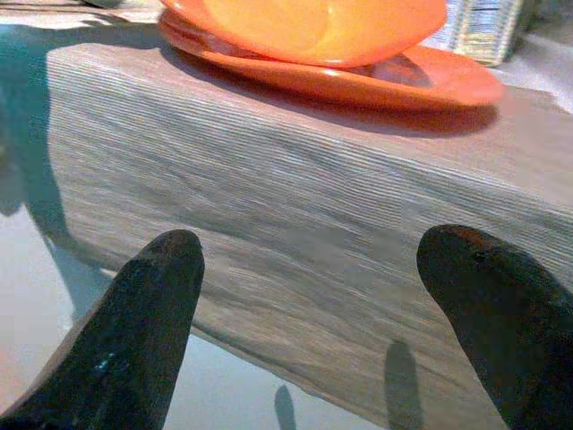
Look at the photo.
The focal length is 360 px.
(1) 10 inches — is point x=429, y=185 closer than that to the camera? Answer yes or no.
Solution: yes
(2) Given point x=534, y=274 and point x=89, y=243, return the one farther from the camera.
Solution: point x=89, y=243
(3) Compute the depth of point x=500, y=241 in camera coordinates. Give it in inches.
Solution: 3.2
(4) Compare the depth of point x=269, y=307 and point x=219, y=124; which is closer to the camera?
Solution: point x=219, y=124
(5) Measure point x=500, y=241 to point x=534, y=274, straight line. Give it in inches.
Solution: 0.6
